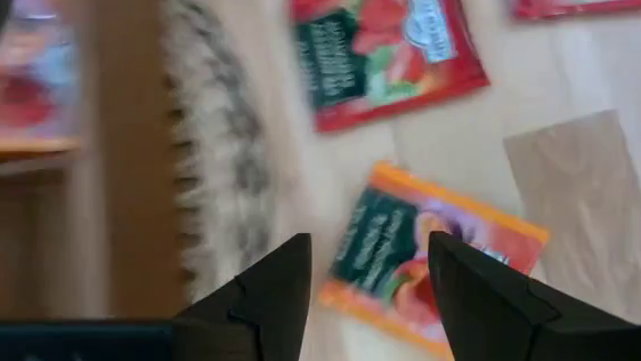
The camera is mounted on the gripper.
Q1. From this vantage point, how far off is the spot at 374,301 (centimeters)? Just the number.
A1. 15.5

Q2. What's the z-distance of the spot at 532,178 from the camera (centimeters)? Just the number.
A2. 14.8

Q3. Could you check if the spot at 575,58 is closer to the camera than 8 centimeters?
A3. no

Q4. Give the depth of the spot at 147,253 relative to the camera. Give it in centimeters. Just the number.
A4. 15.1

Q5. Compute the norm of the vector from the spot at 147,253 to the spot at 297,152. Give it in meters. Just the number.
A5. 0.074

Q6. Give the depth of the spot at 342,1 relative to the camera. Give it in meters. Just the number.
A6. 0.165

